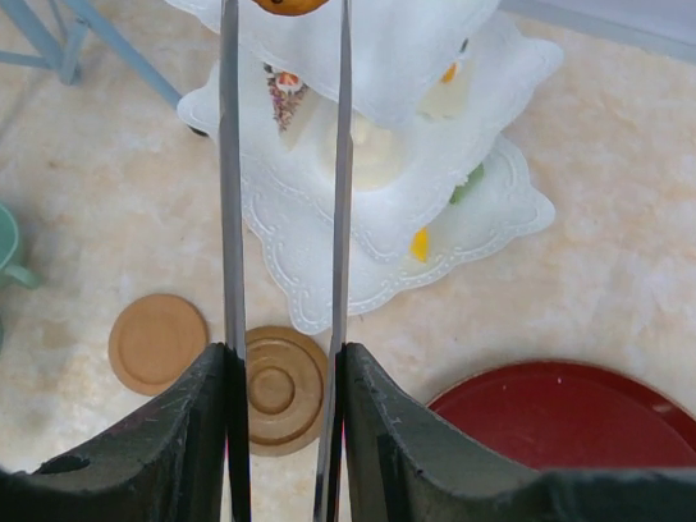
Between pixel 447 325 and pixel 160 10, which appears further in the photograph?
pixel 160 10

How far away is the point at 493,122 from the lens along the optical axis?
0.374m

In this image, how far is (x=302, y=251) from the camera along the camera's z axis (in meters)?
0.497

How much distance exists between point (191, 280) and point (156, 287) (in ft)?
0.107

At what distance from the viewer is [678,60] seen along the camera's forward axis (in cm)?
55.6

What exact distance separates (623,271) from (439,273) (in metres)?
0.164

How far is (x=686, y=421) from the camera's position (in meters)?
0.448

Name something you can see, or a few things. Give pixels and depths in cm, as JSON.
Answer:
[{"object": "white tiered stand", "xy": [399, 58], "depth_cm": 25.7}]

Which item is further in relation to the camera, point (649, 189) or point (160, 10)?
point (160, 10)

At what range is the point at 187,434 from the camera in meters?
0.085

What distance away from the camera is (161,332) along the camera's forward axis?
480 millimetres

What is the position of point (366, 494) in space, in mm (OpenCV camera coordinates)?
(3, 36, 83)

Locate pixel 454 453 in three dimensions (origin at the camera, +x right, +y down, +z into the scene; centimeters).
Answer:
(1.5, 2.8, 8.0)

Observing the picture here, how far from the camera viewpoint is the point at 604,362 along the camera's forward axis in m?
0.480

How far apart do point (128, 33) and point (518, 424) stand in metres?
0.536

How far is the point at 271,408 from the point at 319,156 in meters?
0.219

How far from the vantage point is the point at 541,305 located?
0.493 m

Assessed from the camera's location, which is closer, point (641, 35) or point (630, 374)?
point (630, 374)
